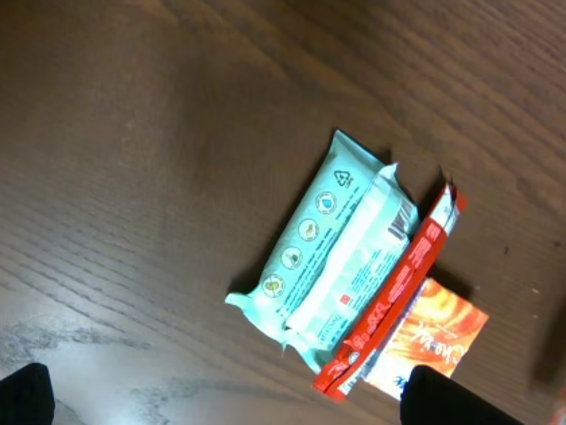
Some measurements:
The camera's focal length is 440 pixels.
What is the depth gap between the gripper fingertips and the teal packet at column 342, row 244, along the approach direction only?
approximately 0.154 metres

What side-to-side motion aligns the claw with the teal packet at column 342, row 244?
0.069 metres right

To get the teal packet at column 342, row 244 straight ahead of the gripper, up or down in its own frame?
down

